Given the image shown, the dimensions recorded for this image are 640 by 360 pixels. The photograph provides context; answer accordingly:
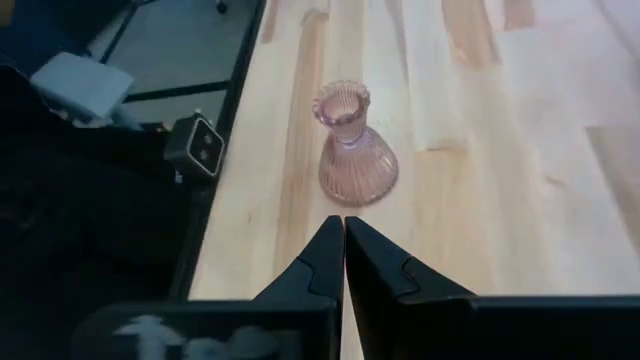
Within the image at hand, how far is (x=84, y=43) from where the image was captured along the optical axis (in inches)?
91.56

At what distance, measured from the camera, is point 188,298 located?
263 millimetres

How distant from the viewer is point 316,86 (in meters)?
0.355

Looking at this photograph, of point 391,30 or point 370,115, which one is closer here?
point 370,115

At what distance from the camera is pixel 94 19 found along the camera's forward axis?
2.428 metres

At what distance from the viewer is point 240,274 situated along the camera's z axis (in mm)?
264

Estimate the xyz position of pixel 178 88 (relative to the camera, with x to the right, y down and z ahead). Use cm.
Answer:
(-79.0, -50.4, 183.6)

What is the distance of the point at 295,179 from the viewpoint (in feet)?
0.979

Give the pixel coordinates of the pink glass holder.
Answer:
(356, 147)

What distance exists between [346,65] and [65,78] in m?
0.463

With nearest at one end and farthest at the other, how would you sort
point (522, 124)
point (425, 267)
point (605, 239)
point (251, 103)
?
point (425, 267) < point (605, 239) < point (522, 124) < point (251, 103)

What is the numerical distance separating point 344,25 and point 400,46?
0.084 meters

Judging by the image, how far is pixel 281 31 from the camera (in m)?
0.425

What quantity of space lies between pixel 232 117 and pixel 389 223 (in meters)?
0.211

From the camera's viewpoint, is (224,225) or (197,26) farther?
(197,26)

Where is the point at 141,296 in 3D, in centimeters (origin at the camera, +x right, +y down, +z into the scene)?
(-15.1, 10.2, 27.6)

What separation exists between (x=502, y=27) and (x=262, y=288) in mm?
345

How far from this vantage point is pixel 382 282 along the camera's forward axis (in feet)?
0.217
